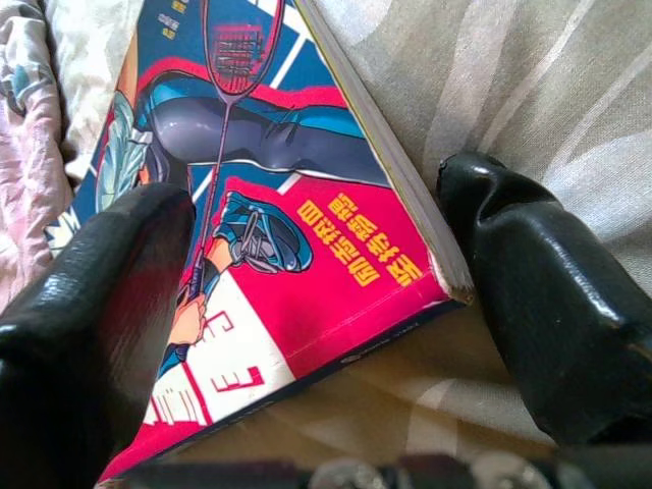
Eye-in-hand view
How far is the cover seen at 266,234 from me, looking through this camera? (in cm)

The cover seen at 266,234 sits 11.3 centimeters from the camera.

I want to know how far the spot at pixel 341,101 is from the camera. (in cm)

The estimated depth of the spot at pixel 341,101 from the camera is 9.5 centimeters.

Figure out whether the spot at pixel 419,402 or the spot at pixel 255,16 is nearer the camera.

The nearer to the camera, of the spot at pixel 255,16 and the spot at pixel 419,402, is the spot at pixel 419,402.

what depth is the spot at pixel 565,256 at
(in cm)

From where the picture was taken, the spot at pixel 565,256 is about 6.1 centimeters away.

